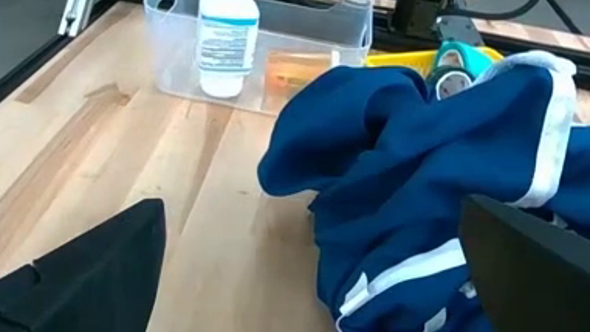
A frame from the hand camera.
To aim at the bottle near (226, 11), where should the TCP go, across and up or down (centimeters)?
5.3 cm to the left, 1.0 cm up
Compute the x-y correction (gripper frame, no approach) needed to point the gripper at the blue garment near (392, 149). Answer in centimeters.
4.3 cm to the right, 3.0 cm down
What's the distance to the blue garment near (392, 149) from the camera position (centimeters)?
23.5 cm
